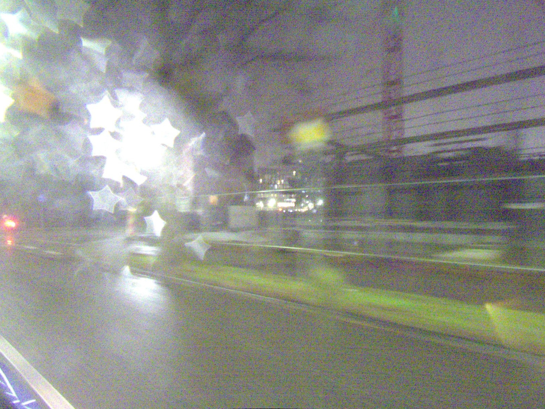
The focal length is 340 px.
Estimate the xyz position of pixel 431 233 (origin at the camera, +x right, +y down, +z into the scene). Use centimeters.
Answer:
(787, 140, 1688)

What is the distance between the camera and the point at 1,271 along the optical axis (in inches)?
348

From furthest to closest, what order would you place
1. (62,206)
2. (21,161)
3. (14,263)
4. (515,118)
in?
(21,161), (62,206), (515,118), (14,263)

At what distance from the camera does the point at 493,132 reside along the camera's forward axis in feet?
46.8

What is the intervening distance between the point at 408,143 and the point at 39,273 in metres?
16.0

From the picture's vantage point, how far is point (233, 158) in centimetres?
4032

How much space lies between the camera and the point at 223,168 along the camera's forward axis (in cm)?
3903

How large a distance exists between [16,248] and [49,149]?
31880 mm

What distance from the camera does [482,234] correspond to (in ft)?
50.9

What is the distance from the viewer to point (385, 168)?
18.6 m

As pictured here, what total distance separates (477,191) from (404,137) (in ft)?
13.4

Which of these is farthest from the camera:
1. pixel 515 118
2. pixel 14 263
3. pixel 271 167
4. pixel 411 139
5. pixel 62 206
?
pixel 62 206

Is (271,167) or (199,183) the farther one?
(199,183)

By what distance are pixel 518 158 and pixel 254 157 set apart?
31844 mm

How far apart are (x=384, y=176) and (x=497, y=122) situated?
18.8 feet

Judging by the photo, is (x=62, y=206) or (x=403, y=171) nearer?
(x=403, y=171)

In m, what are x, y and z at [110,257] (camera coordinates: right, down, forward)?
(-5.09, 1.63, 10.65)

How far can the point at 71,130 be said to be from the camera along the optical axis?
4329 cm

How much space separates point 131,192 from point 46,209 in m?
13.1

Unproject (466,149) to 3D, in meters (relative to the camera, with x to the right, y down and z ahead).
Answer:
(9.88, -2.72, 17.38)

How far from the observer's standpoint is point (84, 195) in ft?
106

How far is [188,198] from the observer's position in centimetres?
3566

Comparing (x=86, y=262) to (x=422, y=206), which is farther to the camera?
(x=422, y=206)
